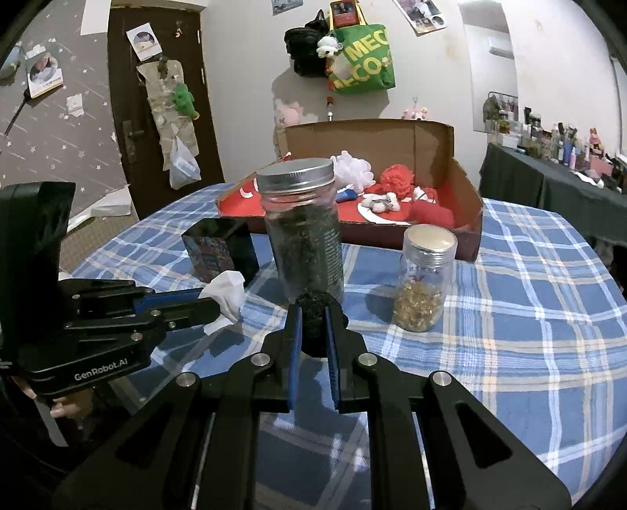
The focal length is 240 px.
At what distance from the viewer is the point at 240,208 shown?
1.254 feet

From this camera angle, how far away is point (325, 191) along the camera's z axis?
157mm

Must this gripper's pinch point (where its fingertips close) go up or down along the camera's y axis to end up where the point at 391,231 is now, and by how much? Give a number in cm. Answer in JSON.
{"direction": "up", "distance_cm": 5.7}

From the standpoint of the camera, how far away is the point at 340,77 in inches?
37.91

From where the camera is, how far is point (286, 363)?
0.255 feet

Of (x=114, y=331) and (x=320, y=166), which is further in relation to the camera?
(x=320, y=166)

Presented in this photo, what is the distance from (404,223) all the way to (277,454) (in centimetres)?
31.7

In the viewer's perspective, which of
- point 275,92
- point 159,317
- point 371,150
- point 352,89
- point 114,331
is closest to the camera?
point 114,331

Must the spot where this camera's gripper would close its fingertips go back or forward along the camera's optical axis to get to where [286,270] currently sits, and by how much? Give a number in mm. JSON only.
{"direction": "forward", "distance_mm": 58}

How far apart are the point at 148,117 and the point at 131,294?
1.47m

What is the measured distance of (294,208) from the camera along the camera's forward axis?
0.513ft

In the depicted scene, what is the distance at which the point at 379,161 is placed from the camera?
1.504ft

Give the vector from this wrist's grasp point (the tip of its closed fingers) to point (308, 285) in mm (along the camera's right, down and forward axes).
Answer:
(-3, -9, 59)

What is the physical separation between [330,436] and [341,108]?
143.9 cm

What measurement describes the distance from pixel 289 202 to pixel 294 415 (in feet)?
0.46

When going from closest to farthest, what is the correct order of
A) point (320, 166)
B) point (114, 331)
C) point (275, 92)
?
point (114, 331)
point (320, 166)
point (275, 92)

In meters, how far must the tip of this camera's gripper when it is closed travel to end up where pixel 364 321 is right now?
0.08

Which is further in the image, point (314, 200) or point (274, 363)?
point (314, 200)

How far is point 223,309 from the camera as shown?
162mm

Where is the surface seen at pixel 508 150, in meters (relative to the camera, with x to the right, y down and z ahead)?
(0.920, -0.465, 0.773)

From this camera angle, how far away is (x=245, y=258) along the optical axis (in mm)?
250

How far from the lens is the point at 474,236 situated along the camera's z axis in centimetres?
21.8

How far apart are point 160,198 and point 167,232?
1.11 meters

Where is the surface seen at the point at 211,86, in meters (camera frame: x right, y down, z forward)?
(-0.738, -1.216, 1.379)

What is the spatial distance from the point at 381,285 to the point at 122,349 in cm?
21.7

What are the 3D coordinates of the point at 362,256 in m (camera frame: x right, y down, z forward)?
(0.056, 0.007, 0.264)

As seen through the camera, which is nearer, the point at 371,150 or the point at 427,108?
the point at 371,150
